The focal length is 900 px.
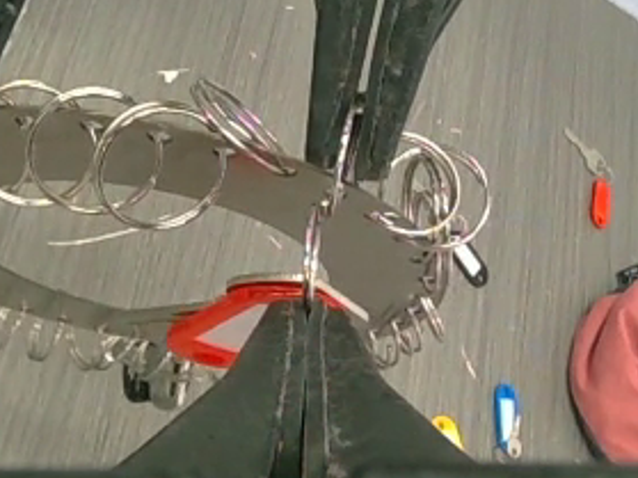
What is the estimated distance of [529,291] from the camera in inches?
27.90

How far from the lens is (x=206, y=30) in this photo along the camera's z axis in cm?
61.0

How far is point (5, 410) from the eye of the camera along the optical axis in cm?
47.1

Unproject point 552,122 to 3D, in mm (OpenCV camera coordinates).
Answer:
(204, -102, 784)

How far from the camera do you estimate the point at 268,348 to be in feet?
0.394

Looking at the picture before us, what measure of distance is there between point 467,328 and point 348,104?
1.734ft

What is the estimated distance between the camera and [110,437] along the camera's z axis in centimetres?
49.7

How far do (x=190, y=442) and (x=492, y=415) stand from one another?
58.9 cm

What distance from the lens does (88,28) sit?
0.560 metres

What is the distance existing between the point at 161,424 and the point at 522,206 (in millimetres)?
360

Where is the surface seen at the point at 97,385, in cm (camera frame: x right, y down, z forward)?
(-12.3, 8.1, 50.1)

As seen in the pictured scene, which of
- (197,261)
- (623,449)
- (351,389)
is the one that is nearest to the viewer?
(351,389)

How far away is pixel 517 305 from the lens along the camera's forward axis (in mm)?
696

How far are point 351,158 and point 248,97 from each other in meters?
0.466

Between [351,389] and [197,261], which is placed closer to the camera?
[351,389]

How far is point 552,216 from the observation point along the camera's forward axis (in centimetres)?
74.9

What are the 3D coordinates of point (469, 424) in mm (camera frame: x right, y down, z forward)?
(107, 131, 639)

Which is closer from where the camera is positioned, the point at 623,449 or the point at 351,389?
the point at 351,389

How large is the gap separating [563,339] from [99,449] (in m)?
0.386

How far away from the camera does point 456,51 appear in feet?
2.435

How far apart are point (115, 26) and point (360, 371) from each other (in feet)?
1.653

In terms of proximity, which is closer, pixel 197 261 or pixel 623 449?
pixel 197 261

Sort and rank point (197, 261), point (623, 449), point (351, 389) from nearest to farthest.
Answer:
point (351, 389), point (197, 261), point (623, 449)
